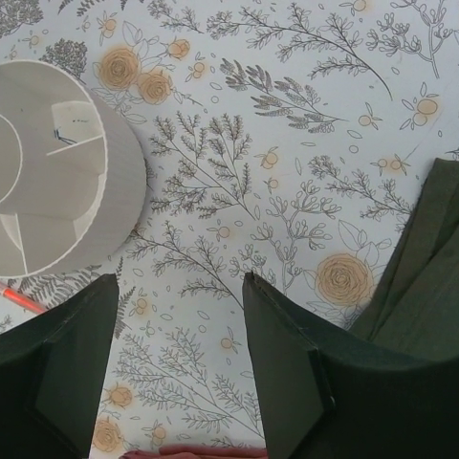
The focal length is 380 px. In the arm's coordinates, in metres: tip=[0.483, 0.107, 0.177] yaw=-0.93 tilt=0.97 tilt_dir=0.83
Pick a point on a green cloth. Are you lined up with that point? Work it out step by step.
Green cloth: pixel (427, 310)
Spot straight below the gripper: (234, 271)
Error right in the picture ≈ 0.128 m
Error up in the picture ≈ -0.023 m
Picture right, in the arm's axes = (cos(yaw), sin(yaw)) = (cos(-0.93), sin(-0.93)) = (0.598, -0.802)
Picture up, in the arm's axes = (-sin(yaw), cos(yaw)) = (0.802, 0.598)
Move = error right * picture right + error up * picture up = 0.128 * (0.598, -0.802) + (-0.023) * (0.802, 0.598) = (0.058, -0.116) m
New position = tip + move = (0.483, 0.107) + (0.058, -0.116) = (0.541, -0.009) m
Length of the move = sqrt(0.058^2 + (-0.116)^2) = 0.130 m
Lined up (within 0.02 m)? 0.130 >= 0.02, so no
